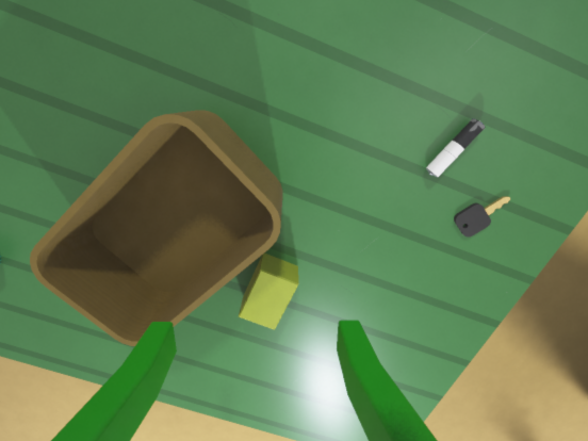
- Depth reading at the block located at [270, 291]?
- 24.0 centimeters.
- I want to know how far the battery located at [455, 147] is from the camera.
- 22.1 centimeters.
- Camera-to-key located at [476, 216] range?
- 24.7 centimeters.
- The bin located at [162, 226]: less than 12 centimeters from camera?
- No.
- Between point [41, 208] and the block located at [270, 291], what's the distance?
- 19.5 centimeters.
- between point [292, 0] and point [493, 179] which is further from camera
- Point [493, 179].
